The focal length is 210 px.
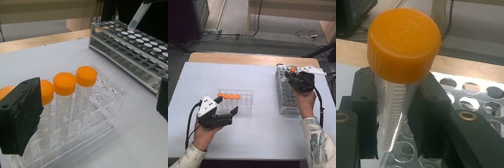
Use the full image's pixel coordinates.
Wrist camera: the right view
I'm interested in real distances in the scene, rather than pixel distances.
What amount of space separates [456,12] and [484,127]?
2.142m

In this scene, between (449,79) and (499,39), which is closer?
(449,79)

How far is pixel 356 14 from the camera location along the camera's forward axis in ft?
5.310

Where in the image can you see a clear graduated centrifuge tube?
(394, 102)

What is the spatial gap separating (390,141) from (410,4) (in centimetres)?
223.4

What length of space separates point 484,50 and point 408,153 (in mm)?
1572

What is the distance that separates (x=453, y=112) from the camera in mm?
80

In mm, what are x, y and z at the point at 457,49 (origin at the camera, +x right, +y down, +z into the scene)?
(265, -256, 1638)

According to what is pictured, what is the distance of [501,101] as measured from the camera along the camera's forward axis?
0.229 m

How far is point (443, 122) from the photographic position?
0.268 feet

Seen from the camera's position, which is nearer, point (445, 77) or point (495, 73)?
point (445, 77)

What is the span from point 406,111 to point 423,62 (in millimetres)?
35

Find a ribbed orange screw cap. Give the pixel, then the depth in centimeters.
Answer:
(404,45), 6.1 centimeters

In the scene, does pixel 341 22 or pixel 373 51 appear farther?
pixel 341 22

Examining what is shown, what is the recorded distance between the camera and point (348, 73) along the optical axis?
350 mm

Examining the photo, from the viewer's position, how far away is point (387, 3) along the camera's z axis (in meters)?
2.172

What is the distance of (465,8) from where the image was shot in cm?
214.2

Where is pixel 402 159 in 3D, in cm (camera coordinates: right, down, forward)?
(-1.5, 6.2, 17.3)

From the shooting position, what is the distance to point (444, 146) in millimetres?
84
